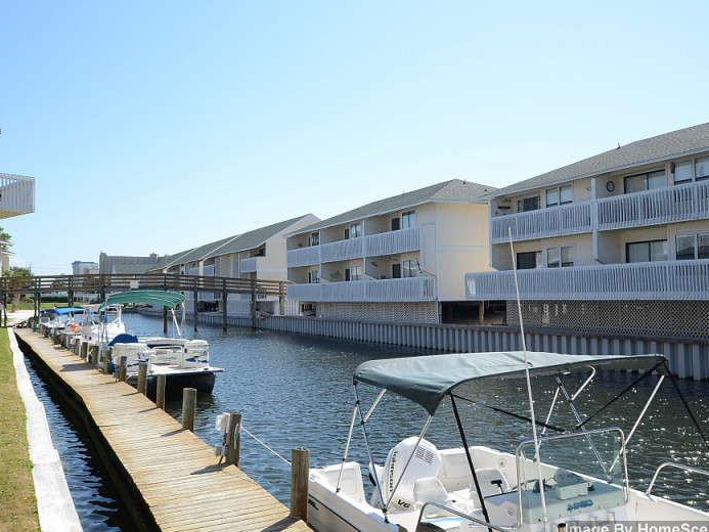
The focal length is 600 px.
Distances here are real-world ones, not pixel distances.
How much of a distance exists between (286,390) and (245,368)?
7.24 metres

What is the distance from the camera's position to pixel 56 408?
1984 cm

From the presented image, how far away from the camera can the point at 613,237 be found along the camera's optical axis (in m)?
28.1

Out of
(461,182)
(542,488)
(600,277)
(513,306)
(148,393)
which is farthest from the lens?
(461,182)

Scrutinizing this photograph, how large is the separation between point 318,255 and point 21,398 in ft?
117

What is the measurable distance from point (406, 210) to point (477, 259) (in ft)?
19.8

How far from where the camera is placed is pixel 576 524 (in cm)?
635

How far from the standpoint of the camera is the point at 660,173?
26.2m

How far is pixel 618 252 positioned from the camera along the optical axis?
28.1 meters

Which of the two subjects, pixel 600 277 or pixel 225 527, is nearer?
pixel 225 527

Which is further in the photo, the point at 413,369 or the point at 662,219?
the point at 662,219

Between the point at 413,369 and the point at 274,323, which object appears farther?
the point at 274,323

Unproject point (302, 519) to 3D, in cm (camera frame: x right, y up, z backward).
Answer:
(-72, -351, -841)

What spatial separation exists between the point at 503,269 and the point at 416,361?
27.3 meters

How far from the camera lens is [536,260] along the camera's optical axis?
3283cm

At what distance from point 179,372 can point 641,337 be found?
17578mm

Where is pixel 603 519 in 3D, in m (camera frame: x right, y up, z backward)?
(2.73, -2.78, -6.58)

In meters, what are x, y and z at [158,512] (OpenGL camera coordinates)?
(-2.75, -3.45, -8.55)

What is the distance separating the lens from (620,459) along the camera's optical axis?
269 inches

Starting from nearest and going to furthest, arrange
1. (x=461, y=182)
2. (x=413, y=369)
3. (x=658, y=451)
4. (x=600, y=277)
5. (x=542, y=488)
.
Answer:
(x=542, y=488) < (x=413, y=369) < (x=658, y=451) < (x=600, y=277) < (x=461, y=182)

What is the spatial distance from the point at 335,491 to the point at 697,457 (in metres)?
8.93

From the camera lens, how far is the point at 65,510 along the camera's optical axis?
8.47 m

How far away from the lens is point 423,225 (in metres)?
38.1
